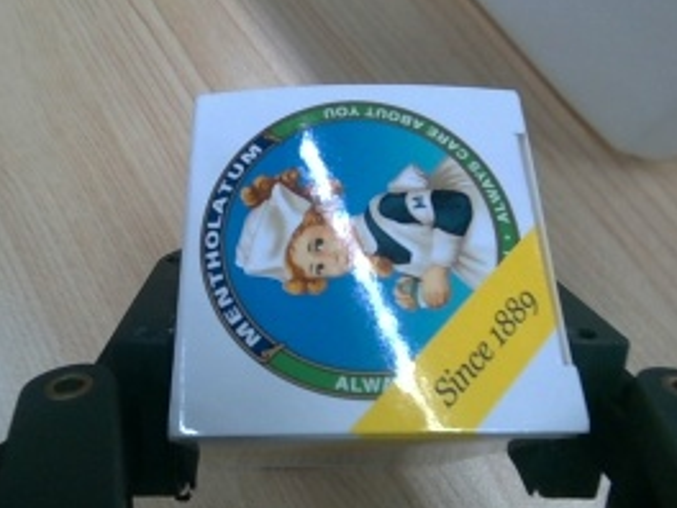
Find the real distance, not the image one, between pixel (x=350, y=150) and pixel (x=260, y=183).

1.2 cm

Where in the image can you see the small white Mentholatum box? If it isn't there, say can't see it.

(x=378, y=265)

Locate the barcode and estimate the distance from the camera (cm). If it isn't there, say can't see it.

can't see it

How far away from the viewer does pixel (x=447, y=327) sit?

6.5 cm

